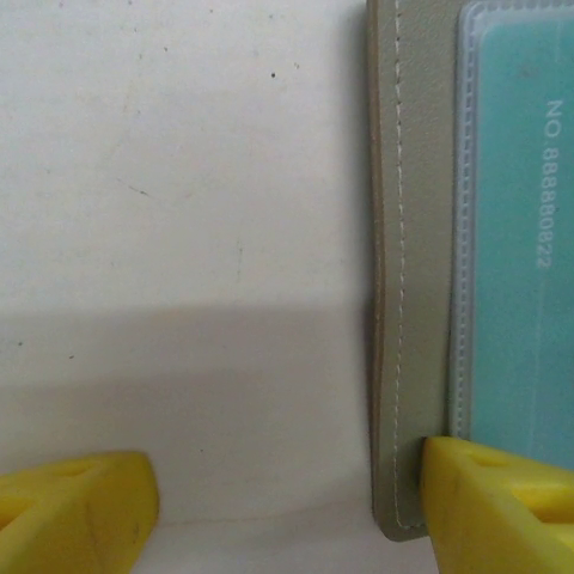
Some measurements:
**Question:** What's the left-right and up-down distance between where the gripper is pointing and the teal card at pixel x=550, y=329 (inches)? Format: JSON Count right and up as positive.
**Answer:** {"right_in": 1.9, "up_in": 1.2}

